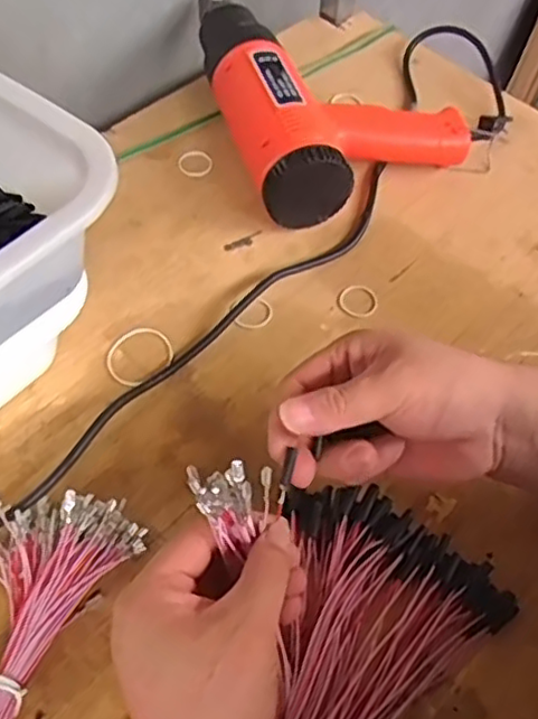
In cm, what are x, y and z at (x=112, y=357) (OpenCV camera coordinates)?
(-10.9, -0.1, 49.8)

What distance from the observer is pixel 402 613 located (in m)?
0.402

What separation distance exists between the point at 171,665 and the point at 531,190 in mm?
491

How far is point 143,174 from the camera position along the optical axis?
1.981 feet

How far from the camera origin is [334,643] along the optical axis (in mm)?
385

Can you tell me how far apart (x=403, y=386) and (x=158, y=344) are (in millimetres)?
205

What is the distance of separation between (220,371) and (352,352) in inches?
5.11

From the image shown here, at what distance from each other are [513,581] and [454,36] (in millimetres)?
525

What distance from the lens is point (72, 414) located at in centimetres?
46.9

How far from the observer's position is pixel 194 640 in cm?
30.7

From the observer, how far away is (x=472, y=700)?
377mm

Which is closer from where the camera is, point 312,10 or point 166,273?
point 166,273

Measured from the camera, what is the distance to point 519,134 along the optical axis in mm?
650

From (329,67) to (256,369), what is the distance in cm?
34.5

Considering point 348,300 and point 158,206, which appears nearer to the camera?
point 348,300

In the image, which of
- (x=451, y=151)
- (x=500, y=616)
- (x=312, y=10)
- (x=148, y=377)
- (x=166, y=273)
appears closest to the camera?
(x=500, y=616)

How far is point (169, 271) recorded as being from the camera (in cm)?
54.0

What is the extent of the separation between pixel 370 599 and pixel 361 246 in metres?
0.277

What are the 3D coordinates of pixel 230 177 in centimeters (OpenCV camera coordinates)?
(-3.2, -15.3, 60.5)

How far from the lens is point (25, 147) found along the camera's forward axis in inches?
16.25

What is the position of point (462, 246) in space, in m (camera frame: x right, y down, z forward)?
(0.154, -0.089, 0.564)

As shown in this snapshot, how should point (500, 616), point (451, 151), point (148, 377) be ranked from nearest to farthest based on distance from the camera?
point (500, 616)
point (148, 377)
point (451, 151)

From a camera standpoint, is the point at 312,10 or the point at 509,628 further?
the point at 312,10
